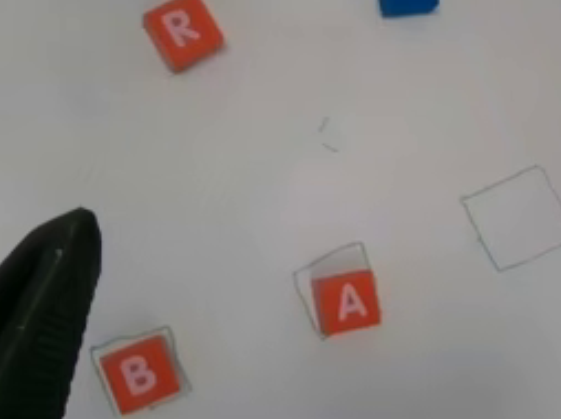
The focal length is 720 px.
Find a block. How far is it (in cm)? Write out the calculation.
Location: (180, 25)
Opposite edges: (167, 3), (199, 59)
Span in the image = sqrt((199 - 167)**2 + (59 - 3)**2) = 64 px
Real span ~ 3.1 cm
Distance from the camera = focal length * real span / span in the image = 720 * 3.1 / 64 = 34.9 cm
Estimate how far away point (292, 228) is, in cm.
37.9
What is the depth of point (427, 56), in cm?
40.5
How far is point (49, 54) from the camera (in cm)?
35.3
